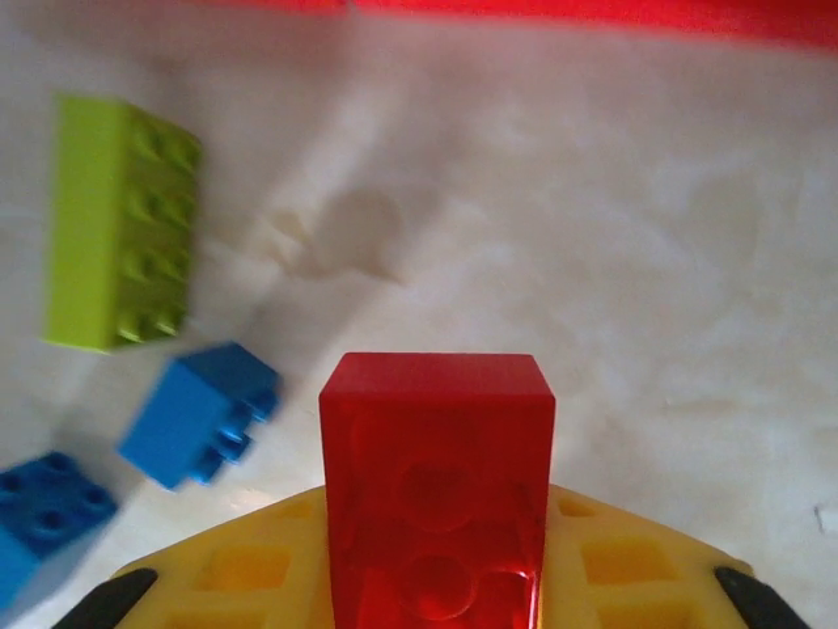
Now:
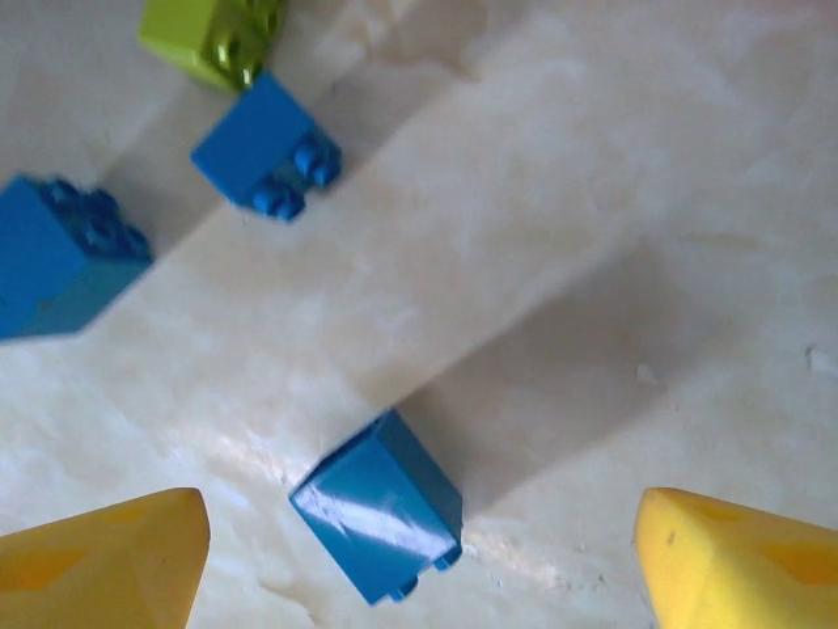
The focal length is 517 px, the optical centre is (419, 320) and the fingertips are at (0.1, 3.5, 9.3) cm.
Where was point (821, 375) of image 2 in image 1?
[836, 535]
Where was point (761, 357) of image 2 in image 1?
[765, 523]
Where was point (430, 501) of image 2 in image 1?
out of view
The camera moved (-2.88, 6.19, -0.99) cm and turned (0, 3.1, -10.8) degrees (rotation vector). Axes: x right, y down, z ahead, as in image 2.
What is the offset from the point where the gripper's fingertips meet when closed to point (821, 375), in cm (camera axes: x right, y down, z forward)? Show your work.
In image 1: (836, 535)
Lens distortion: small
Without the rotation = (836, 535) rotated by (0, -3.1, 10.8) degrees = (747, 596)
Disparity in y = 596 - 375 = 221 px
Pixels from centre = 596 - 320 = 276 px
Depth = (focal length * move down - pixels from centre * move ahead) / disparity = (517 * 6.19 - 276 * (-0.99)) / 221 = (3200.23 - (-273.24)) / 221 = 3473.47 / 221 = 15.7 cm
Right of the camera: about 12.4 cm
Down from the camera: about 1.7 cm
Offset = (right, down, depth) - fingertips = (12.4, 1.7, 15.7) - (0.1, 3.5, 9.3) = (12.3, -1.8, 6.4) cm
Would the fingertips close on that exact spot? no
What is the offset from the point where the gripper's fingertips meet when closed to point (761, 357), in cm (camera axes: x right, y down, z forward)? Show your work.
In image 1: (765, 523)
Lens distortion: small
Without the rotation = (765, 523) rotated by (0, -3.1, 10.8) degrees = (684, 573)
Disparity in y = 573 - 357 = 216 px
Pixels from centre = 573 - 320 = 253 px
Depth = (focal length * move down - pixels from centre * move ahead) / disparity = (517 * 6.19 - 253 * (-0.99)) / 216 = (3200.23 - (-250.47)) / 216 = 3450.7 / 216 = 16.0 cm
Right of the camera = (x - centre x) * depth / focal length = (761 - 419) * 16.0 / 517 = 10.6 cm
Down from the camera = (y - centre y) * depth / focal length = (357 - 320) * 16.0 / 517 = 1.1 cm
Offset = (right, down, depth) - fingertips = (10.6, 1.1, 16.0) - (0.1, 3.5, 9.3) = (10.5, -2.4, 6.7) cm
Would the fingertips close on that exact spot? no
